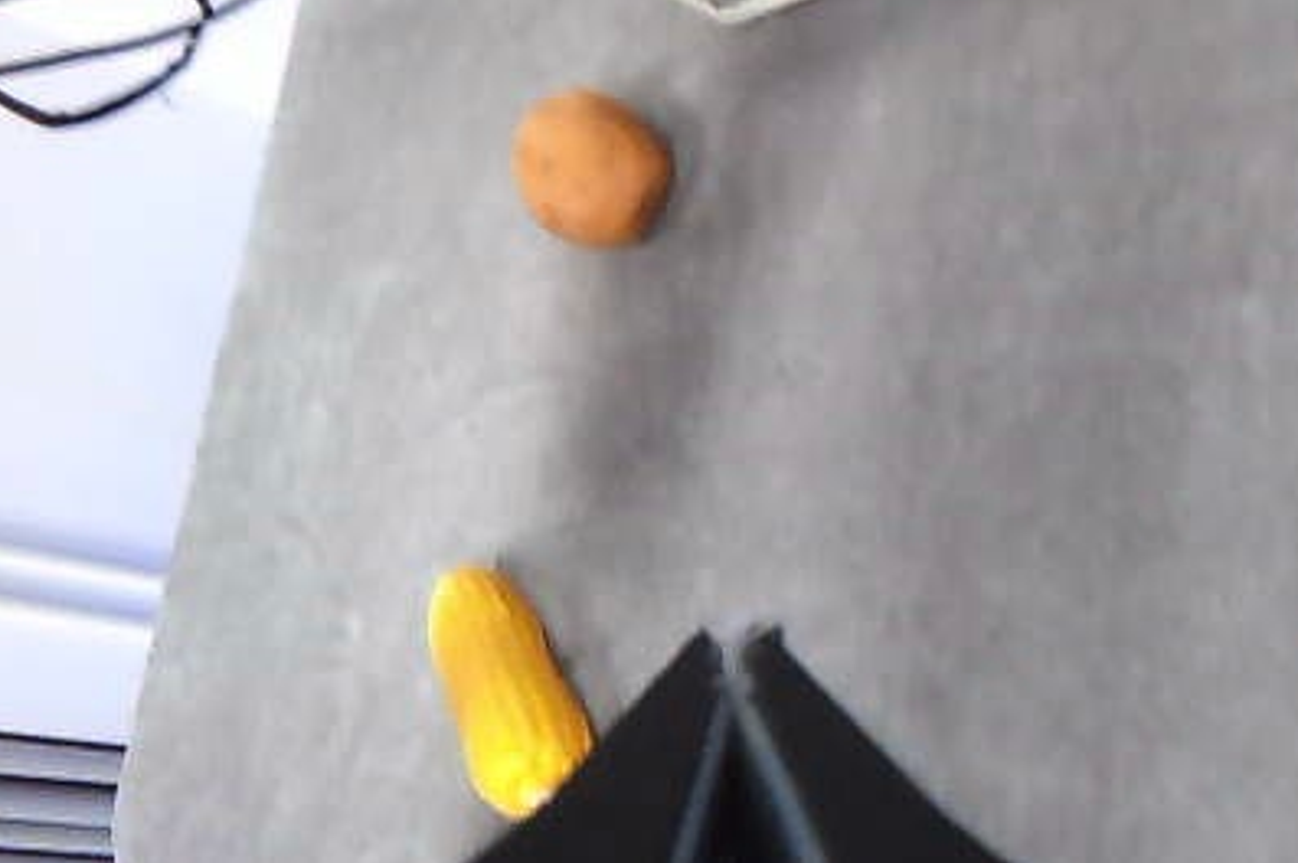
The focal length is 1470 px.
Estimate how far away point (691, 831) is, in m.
0.095
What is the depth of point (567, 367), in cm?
66.4
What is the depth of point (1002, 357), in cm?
48.1
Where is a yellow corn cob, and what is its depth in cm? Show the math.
Pixel: (528, 737)
Endpoints: (453, 705), (558, 670)
Span in pixels = sqrt((558 - 453)^2 + (705 - 670)^2) = 111 px
Real span: about 4.4 cm
Depth = focal length * real span / span in pixels = 1470 * 4.4 / 111 = 58.3 cm
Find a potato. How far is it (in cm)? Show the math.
Pixel: (593, 158)
Endpoints: (519, 133), (662, 205)
Span in pixels = sqrt((662 - 519)^2 + (205 - 133)^2) = 160 px
Real span: about 7.2 cm
Depth = focal length * real span / span in pixels = 1470 * 7.2 / 160 = 66.2 cm
